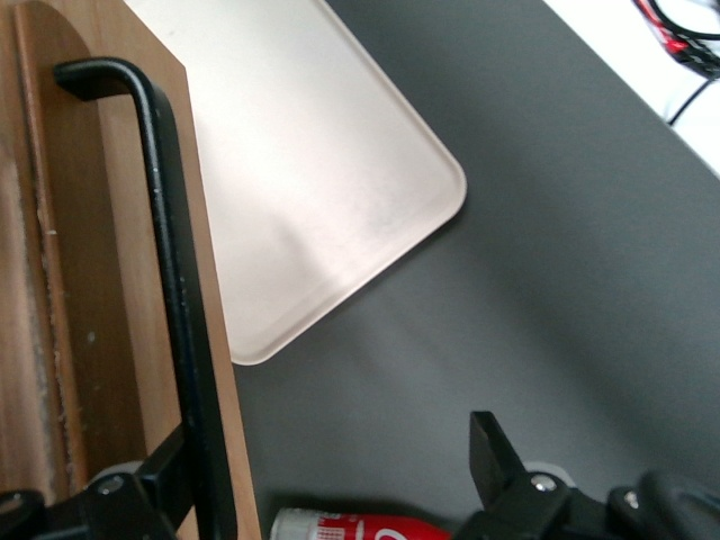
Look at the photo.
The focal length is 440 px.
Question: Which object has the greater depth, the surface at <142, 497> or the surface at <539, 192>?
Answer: the surface at <539, 192>

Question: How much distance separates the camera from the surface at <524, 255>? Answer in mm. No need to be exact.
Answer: about 382 mm

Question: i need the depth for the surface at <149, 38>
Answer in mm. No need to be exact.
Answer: about 207 mm

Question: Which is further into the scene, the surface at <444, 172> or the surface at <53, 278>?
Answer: the surface at <444, 172>

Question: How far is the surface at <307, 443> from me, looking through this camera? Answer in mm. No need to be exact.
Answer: about 391 mm

